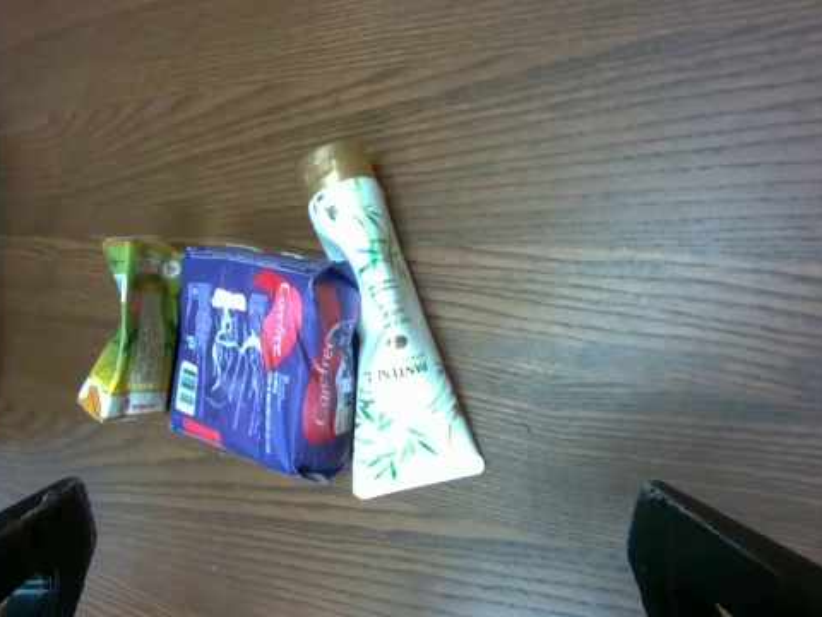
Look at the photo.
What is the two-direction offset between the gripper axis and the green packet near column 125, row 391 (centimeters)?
16.8 cm left; 15.0 cm down
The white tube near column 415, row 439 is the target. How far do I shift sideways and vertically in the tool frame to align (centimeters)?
3.1 cm right; 12.7 cm down
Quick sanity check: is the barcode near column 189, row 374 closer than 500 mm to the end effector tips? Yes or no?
yes
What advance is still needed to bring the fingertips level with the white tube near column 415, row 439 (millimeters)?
182 mm
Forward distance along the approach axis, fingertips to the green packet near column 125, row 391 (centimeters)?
26.3 cm
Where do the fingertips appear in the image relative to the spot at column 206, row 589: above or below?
above
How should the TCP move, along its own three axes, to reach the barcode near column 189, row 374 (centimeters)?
11.0 cm left; 11.7 cm down; 23.4 cm forward
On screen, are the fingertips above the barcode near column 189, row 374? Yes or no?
no
